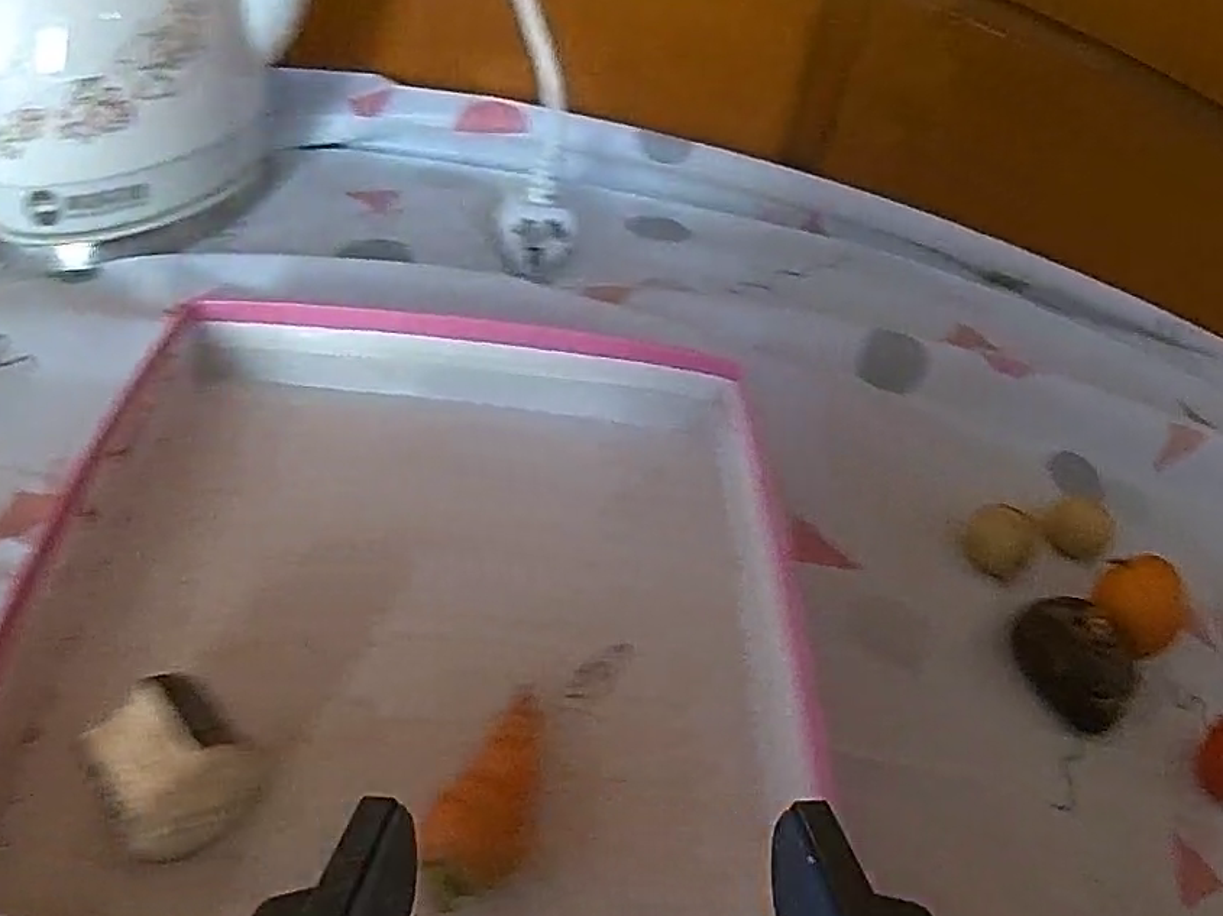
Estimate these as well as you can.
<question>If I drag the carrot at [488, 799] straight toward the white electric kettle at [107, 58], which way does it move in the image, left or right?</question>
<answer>Left</answer>
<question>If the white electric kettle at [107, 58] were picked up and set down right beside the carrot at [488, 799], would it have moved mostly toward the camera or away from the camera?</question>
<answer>Toward the camera</answer>
